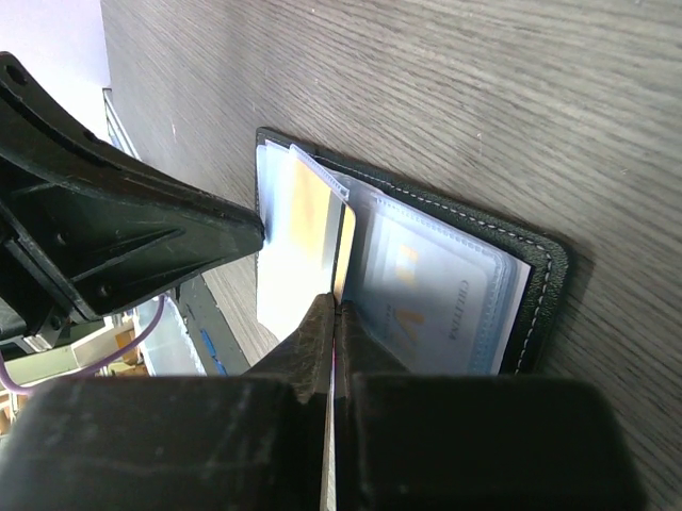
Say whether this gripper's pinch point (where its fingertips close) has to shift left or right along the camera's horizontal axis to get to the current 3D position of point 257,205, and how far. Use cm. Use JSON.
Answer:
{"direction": "left", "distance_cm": 3.9}

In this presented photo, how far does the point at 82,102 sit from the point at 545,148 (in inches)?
28.40

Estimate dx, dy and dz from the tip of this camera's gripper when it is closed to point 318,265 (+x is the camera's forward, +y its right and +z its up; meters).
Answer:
(0.007, -0.006, 0.014)

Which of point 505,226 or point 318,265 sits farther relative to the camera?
point 318,265

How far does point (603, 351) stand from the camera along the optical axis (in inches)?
3.38

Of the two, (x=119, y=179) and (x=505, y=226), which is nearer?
(x=505, y=226)

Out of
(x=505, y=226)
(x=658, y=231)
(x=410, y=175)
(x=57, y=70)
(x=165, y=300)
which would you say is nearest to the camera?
(x=658, y=231)

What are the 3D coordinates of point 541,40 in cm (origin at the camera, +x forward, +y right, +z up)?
(8.4, 4.1, 4.4)

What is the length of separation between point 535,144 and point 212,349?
1.102 ft

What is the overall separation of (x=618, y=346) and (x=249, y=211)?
155 mm

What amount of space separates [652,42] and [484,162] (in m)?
0.039

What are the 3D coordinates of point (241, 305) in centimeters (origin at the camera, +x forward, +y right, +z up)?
(28.0, -6.8, -3.4)

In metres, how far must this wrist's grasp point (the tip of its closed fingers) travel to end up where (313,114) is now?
0.073

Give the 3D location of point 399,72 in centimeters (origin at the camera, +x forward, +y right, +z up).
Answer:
(11.9, 1.6, 5.2)

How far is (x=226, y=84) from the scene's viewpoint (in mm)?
227

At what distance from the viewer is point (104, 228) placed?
169 millimetres

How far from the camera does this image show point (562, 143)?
0.278ft

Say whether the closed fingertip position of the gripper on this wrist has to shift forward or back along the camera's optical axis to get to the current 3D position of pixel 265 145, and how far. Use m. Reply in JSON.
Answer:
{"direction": "forward", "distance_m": 0.036}

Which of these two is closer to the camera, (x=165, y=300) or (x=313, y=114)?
(x=313, y=114)

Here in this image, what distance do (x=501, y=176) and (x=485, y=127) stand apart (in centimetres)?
1.2

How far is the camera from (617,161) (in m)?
0.077

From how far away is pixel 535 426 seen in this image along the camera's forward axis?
3.2 cm

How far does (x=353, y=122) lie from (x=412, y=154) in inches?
1.20

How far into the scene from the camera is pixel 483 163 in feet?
0.333

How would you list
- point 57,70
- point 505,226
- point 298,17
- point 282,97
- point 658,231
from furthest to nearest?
point 57,70, point 282,97, point 298,17, point 505,226, point 658,231

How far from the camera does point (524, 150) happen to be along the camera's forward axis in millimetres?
92

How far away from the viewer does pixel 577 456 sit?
0.031 meters
